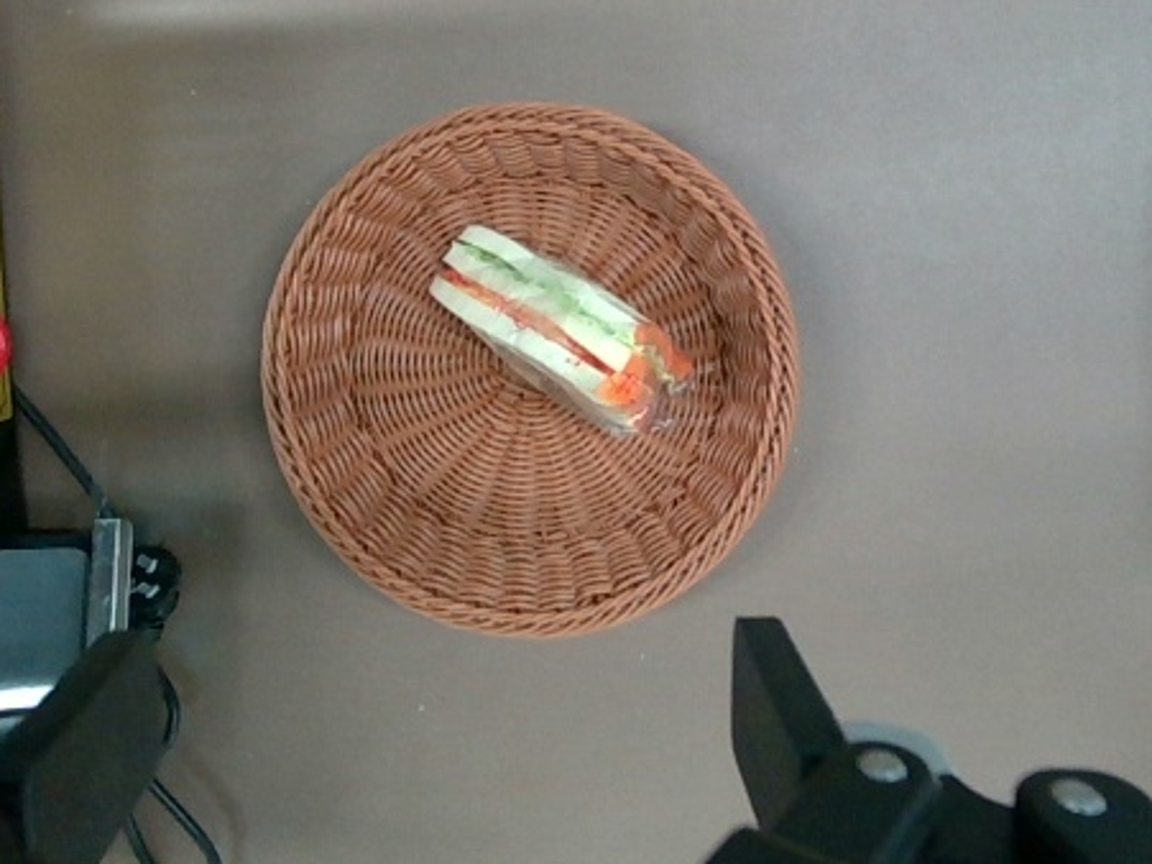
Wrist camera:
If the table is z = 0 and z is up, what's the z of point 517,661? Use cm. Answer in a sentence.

Relative to the table, the height of point 517,661 is 0.0 cm.

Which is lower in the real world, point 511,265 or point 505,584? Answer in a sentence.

Of point 511,265 and point 505,584, point 505,584 is lower.

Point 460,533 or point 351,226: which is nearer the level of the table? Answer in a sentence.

The one that's lower is point 460,533.

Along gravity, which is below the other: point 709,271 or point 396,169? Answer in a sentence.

The one that's lower is point 709,271.

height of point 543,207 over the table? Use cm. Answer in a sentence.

Measured up from the table, point 543,207 is at 1.5 cm.

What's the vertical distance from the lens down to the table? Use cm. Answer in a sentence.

The lens's height over the table is 59.1 cm.

